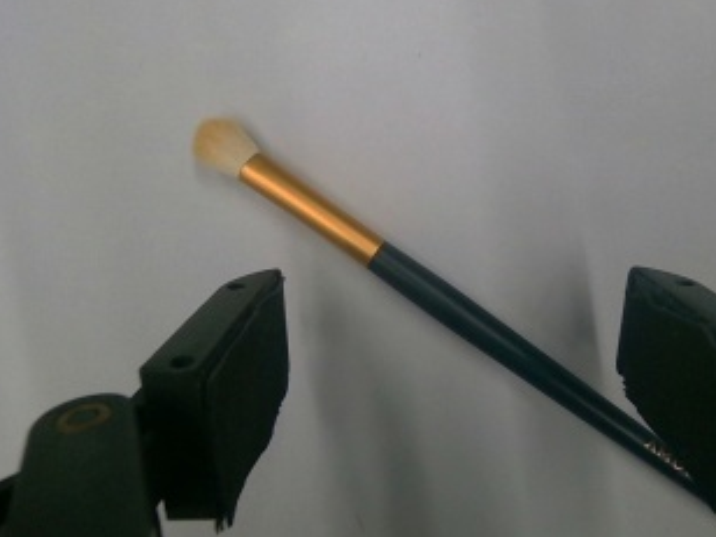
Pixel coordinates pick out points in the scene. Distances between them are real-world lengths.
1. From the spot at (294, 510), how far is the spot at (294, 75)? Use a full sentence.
In the real scene, the spot at (294, 510) and the spot at (294, 75) are separated by 10.3 centimetres, point to point.
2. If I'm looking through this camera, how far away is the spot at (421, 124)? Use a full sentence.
Measured from the camera, the spot at (421, 124) is 11.4 centimetres away.
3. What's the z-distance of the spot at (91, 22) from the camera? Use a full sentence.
The spot at (91, 22) has a depth from the camera of 12.4 centimetres.
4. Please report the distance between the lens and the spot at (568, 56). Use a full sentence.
The camera is separated from the spot at (568, 56) by 10.8 centimetres.
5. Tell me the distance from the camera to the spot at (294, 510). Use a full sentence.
The distance from the camera to the spot at (294, 510) is 12.4 centimetres.
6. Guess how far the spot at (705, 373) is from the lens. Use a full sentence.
The range from the camera to the spot at (705, 373) is 6.5 centimetres.
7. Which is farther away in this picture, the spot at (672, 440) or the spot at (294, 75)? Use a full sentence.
Comparing the spot at (294, 75) and the spot at (672, 440), the more distant object is the spot at (294, 75).
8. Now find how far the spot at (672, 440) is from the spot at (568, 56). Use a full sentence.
The spot at (568, 56) and the spot at (672, 440) sit about 8.2 centimetres from each other.
